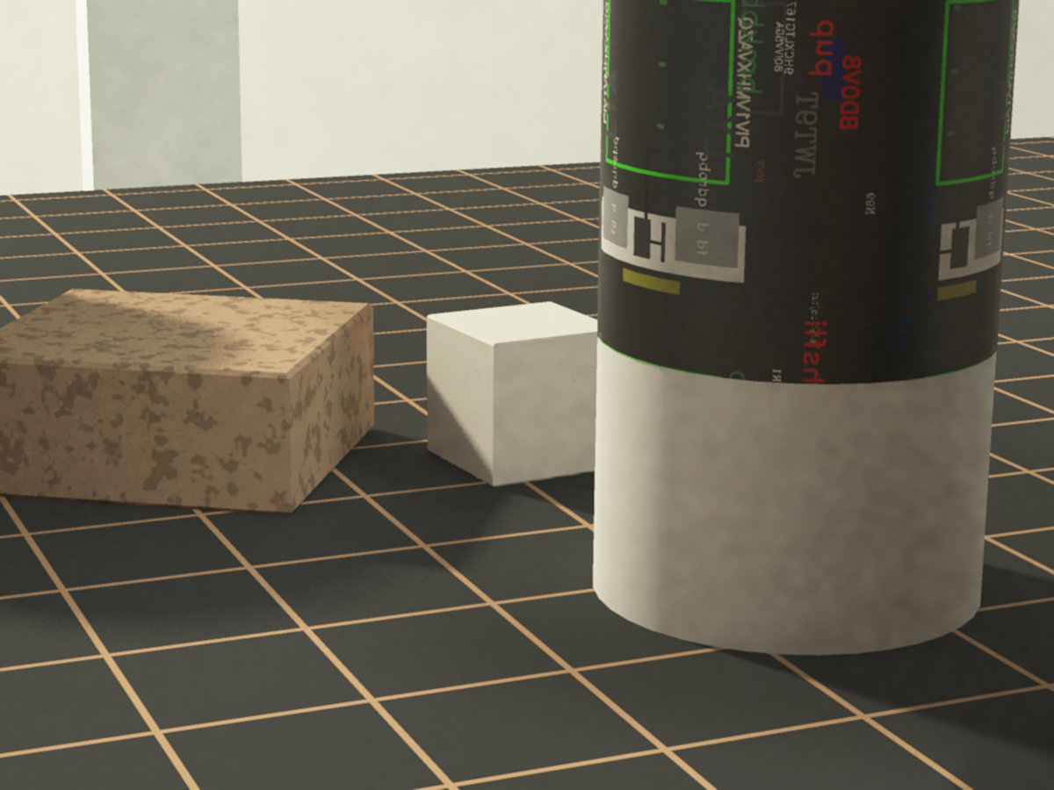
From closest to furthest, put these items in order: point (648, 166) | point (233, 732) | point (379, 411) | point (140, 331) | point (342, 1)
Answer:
1. point (233, 732)
2. point (648, 166)
3. point (140, 331)
4. point (379, 411)
5. point (342, 1)

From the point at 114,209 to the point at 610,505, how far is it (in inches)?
14.45

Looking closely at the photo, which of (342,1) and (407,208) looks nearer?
(407,208)

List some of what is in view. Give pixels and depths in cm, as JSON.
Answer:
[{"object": "box", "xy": [182, 398], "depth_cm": 38.2}]

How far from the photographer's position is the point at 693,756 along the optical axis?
288 millimetres

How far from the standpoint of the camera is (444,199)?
27.28 inches

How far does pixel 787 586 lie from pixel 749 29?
0.079 meters

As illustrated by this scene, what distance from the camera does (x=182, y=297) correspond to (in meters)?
0.435

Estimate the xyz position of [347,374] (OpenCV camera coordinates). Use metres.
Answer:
(-0.033, -0.004, 0.415)

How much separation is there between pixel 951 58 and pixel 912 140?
12 millimetres

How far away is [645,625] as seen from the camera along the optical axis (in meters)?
0.333

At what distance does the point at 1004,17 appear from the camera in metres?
0.314

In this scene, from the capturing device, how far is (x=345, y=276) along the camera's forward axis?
58.0 cm

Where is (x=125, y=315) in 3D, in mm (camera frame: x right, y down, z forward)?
(-74, -15, 419)

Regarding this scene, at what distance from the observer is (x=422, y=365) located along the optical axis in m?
0.488

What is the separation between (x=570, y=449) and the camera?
40.7cm

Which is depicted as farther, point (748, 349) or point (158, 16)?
point (158, 16)

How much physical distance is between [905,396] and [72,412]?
148 mm
